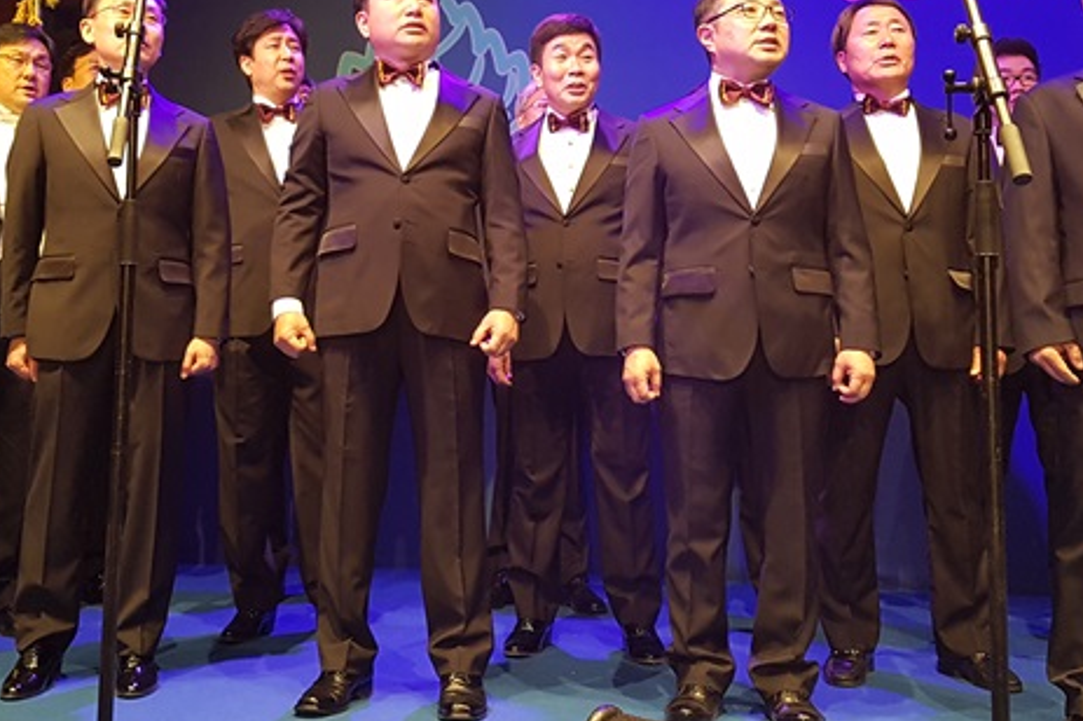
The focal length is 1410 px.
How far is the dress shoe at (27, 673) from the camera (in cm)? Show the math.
Edge pixels: (46, 646), (14, 702)
Physical span parallel to the image plane ≈ 15.7 cm
Span in pixels = √((46 - 14)² + (702 - 646)²) = 64 px
Depth = focal length · physical span / span in pixels = 1410 · 15.7 / 64 = 345.9 cm
